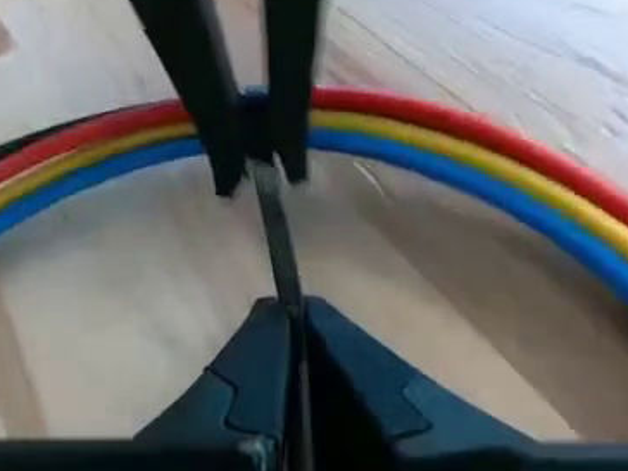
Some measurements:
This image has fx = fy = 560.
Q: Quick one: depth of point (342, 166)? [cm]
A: about 13.0 centimetres
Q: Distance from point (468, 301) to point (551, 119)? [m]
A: about 0.048 metres
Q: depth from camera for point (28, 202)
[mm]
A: about 127 millimetres
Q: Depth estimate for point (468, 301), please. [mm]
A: about 111 millimetres
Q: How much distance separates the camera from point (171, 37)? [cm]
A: about 9.9 centimetres
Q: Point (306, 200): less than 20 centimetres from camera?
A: yes
